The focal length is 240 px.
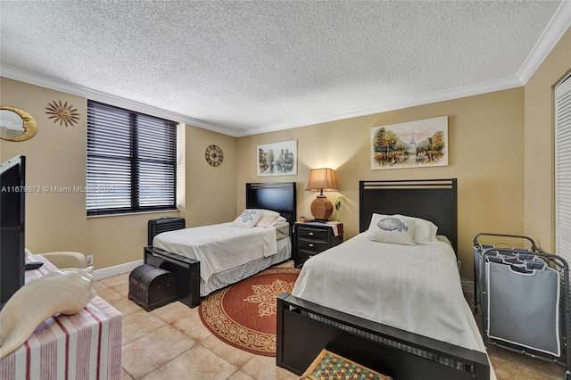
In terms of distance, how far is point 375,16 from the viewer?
1833 mm

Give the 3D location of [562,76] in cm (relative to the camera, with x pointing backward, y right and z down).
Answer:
(-195, 224, -92)

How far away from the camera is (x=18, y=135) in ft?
8.75

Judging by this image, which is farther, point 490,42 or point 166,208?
point 166,208

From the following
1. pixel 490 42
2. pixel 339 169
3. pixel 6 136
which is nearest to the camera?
pixel 490 42

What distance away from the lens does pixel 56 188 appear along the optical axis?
116 inches

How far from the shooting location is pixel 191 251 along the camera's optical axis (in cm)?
277

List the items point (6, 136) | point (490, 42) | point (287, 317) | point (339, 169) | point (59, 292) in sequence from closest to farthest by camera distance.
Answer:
point (59, 292) < point (287, 317) < point (490, 42) < point (6, 136) < point (339, 169)

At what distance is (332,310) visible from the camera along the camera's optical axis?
1.67 metres

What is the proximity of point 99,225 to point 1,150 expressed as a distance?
4.23 feet

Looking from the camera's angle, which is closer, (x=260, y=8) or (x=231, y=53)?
(x=260, y=8)

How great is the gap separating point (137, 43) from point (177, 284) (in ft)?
8.16

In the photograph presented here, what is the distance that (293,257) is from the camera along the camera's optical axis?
12.8ft

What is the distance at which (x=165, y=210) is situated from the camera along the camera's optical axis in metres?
4.15

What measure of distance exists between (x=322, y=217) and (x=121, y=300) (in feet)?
9.35

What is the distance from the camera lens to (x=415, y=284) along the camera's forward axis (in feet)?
4.98

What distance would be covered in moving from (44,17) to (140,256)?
3117 mm

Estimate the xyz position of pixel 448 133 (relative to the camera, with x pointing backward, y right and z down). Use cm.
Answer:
(-316, 213, -74)

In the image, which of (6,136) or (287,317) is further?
(6,136)

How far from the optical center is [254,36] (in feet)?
6.80

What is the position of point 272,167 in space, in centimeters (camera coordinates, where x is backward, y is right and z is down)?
(-478, -26, -45)

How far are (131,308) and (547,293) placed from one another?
3651 mm

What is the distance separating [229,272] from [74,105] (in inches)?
115
